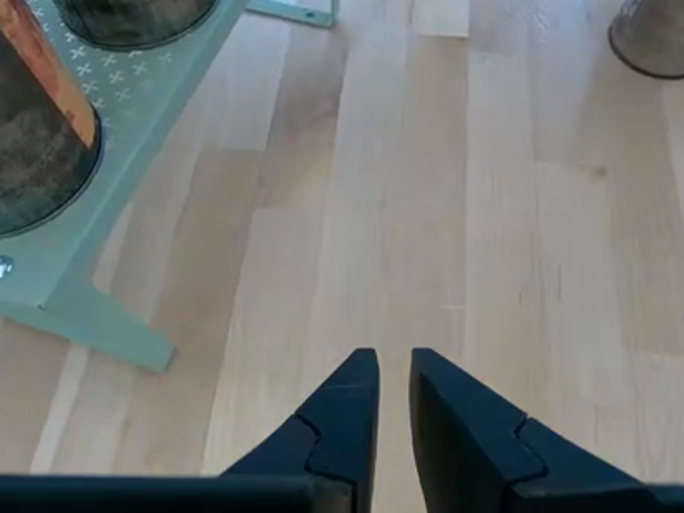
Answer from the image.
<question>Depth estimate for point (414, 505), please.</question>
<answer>It's about 27.7 centimeters away.</answer>
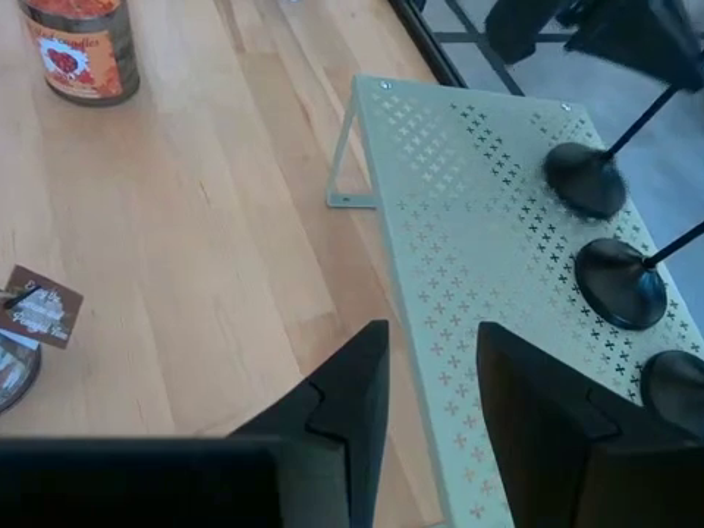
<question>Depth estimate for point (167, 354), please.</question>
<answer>It's about 35.7 centimeters away.</answer>
